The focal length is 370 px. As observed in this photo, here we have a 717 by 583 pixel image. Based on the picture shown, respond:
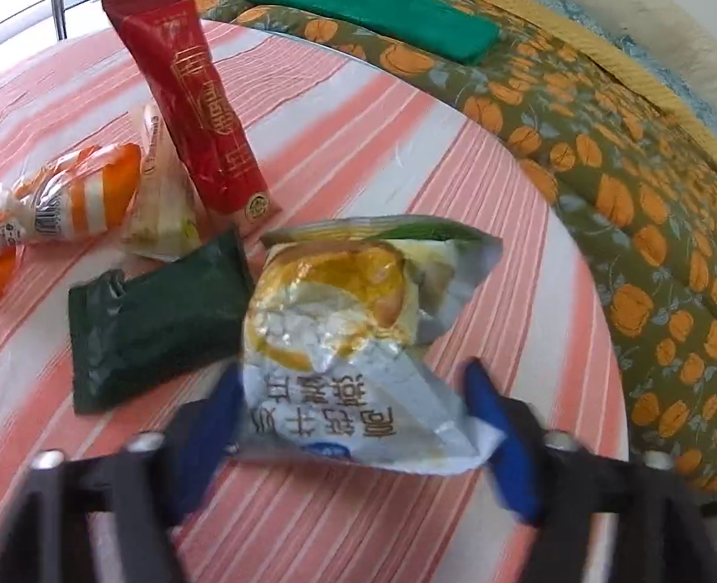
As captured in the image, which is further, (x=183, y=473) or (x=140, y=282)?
(x=140, y=282)

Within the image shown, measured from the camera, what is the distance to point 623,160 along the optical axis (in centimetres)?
29.7

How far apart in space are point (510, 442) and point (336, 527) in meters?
0.069

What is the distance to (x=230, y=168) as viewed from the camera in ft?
0.435

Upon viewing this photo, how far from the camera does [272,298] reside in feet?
0.355

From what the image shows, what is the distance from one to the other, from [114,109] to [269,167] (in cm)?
13.2

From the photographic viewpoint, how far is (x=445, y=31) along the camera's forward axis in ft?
1.149

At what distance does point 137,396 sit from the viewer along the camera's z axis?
0.113 m

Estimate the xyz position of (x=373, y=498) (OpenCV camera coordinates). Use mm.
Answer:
(6, 74, 117)

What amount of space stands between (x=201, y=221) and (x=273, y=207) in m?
0.039

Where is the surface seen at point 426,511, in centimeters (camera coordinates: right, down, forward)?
(2.6, 8.2, 11.7)

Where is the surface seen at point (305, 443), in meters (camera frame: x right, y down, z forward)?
(-0.015, 0.043, 0.097)

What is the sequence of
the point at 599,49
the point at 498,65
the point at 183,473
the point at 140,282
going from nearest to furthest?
the point at 183,473, the point at 140,282, the point at 498,65, the point at 599,49

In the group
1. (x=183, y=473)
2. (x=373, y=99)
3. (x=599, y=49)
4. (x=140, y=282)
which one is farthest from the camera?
(x=599, y=49)

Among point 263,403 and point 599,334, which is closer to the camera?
point 263,403

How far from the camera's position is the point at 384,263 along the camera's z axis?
0.349 ft

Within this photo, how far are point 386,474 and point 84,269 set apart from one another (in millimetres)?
153

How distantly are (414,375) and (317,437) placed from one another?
3.2 centimetres

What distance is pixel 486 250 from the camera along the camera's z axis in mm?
113

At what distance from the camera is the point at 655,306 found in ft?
0.886

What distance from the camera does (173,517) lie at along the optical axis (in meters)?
0.057

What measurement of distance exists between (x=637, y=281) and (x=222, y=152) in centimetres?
35.0

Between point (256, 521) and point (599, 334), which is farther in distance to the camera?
point (599, 334)
